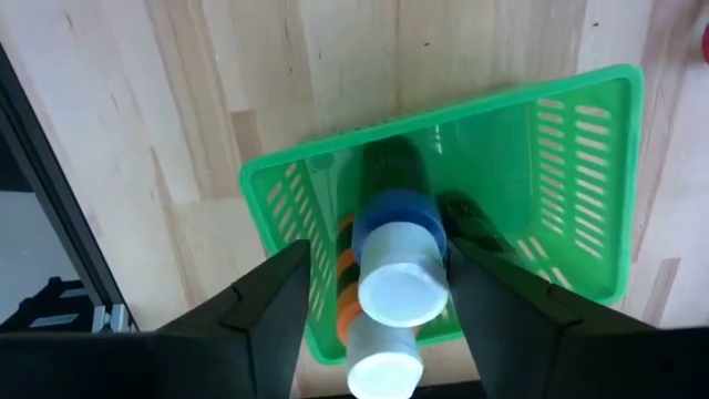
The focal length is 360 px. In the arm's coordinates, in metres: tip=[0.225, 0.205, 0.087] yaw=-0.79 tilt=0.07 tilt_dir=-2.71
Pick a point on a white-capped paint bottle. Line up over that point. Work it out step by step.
White-capped paint bottle: pixel (401, 286)
Going straight down, the gripper lands at: (386, 260)
Offset right in the picture ≈ 0.004 m
Offset up in the picture ≈ -0.004 m
Picture right, in the arm's axes = (cos(yaw), sin(yaw)) = (cos(-0.79), sin(-0.79)) = (0.704, -0.710)
Picture up, in the arm's axes = (-sin(yaw), cos(yaw)) = (0.710, 0.704)
Move = offset right × picture right + offset up × picture up = 0.004 × (0.704, -0.710) + (-0.004) × (0.710, 0.704) = (0.000, -0.006) m
New position = tip + move = (0.225, 0.205) + (0.000, -0.006) = (0.225, 0.199) m
Distance to move = √(0.000² + (-0.006)²) = 0.006 m
Lined up before the move (within 0.02 m)? 0.006 < 0.02, so yes
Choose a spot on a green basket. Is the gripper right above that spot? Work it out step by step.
Green basket: pixel (604, 188)
Going straight down, the gripper lands at: (386, 260)
Offset right in the picture ≈ 0.100 m
Offset up in the picture ≈ 0.001 m
Picture right, in the arm's axes = (cos(yaw), sin(yaw)) = (cos(-0.79), sin(-0.79)) = (0.704, -0.710)
Picture up, in the arm's axes = (-sin(yaw), cos(yaw)) = (0.710, 0.704)
Move = offset right × picture right + offset up × picture up = 0.100 × (0.704, -0.710) + 0.001 × (0.710, 0.704) = (0.071, -0.070) m
New position = tip + move = (0.225, 0.205) + (0.071, -0.070) = (0.296, 0.135) m
Distance to move = √(0.071² + (-0.070)²) = 0.100 m
Lined up (within 0.02 m)? 0.100 ≥ 0.02, so no
